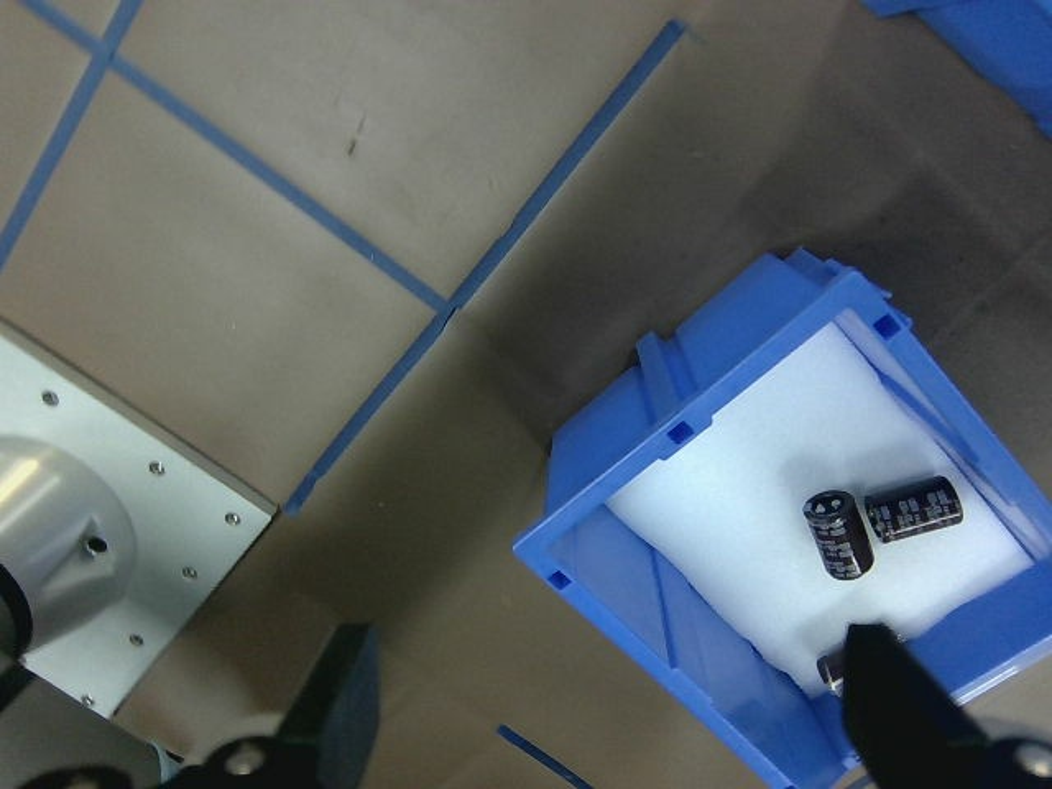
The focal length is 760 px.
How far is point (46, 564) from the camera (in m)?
0.460
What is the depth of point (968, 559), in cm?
47.9
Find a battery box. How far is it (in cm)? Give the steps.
Position in the image: (691, 419)
Edge pixels: (636, 660), (968, 401)
Apparent span = sqrt((968 - 636)^2 + (660 - 401)^2) = 421 px
True span ≈ 19.7 cm
Distance from the camera = focal length * true span / apparent span = 760 * 19.7 / 421 = 35.6 cm
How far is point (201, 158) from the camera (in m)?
0.444
